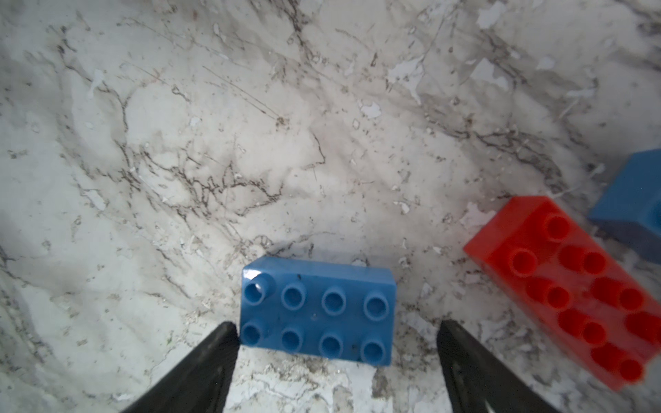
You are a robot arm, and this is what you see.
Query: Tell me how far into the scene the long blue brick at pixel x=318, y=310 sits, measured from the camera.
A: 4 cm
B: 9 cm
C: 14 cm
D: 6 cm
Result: B
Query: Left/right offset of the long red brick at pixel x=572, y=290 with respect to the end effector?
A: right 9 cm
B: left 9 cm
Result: A
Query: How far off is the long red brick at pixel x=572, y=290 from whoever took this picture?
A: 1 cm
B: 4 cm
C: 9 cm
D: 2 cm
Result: C
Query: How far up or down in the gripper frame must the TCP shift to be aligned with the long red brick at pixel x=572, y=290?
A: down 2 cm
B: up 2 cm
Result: B
